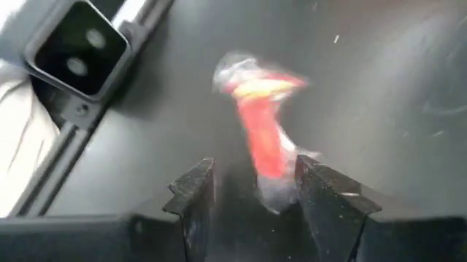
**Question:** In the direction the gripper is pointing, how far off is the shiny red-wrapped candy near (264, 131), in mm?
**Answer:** 25

